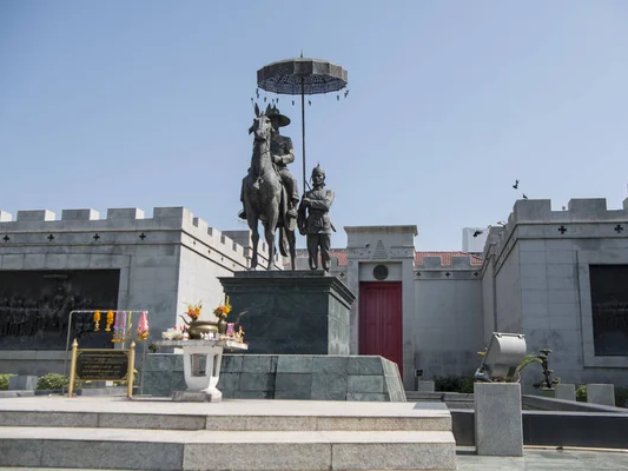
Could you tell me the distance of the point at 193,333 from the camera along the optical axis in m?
10.4

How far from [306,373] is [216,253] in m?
15.5

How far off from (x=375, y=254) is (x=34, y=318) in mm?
15439

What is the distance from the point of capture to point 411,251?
3134 centimetres

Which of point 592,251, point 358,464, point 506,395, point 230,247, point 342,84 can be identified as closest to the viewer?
point 358,464

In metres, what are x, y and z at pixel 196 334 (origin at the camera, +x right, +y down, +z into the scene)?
(-1.89, 1.60, 10.44)

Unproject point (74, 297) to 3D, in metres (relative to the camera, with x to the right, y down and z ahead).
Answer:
(-8.48, 2.19, 23.07)

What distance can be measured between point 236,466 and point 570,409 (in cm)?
793

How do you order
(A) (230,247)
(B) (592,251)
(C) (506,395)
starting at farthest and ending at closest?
1. (A) (230,247)
2. (B) (592,251)
3. (C) (506,395)

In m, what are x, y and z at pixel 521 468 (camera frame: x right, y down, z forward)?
(2.43, 2.73, 7.59)

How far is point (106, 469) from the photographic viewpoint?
688 centimetres

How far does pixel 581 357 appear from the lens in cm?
2017

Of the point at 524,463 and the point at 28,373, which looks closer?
the point at 524,463

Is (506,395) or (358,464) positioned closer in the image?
(358,464)

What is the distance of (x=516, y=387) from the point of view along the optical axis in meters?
8.61

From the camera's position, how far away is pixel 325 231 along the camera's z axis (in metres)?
14.6

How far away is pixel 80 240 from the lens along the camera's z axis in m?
23.4

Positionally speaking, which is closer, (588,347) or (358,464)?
(358,464)

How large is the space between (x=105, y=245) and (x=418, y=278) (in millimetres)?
15608

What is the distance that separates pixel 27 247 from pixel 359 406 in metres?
18.1

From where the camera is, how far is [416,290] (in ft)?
105

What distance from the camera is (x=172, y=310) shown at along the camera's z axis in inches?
876

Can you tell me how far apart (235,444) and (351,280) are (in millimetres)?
24381
